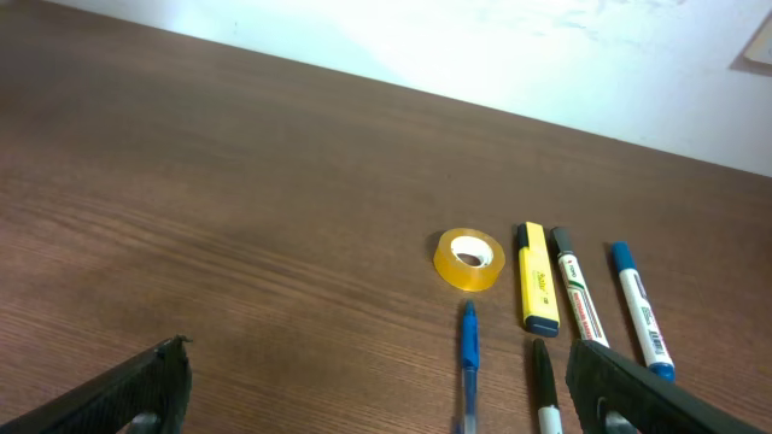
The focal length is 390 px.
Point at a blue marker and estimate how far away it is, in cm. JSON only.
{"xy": [638, 316], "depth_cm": 30.4}
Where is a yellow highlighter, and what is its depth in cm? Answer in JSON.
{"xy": [537, 280], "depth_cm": 31.3}
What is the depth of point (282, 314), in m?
0.269
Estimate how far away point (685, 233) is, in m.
0.426
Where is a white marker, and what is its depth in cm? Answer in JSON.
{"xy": [579, 305], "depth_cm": 30.2}
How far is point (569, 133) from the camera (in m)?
0.573
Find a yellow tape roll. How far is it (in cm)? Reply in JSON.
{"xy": [471, 262], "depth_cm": 33.3}
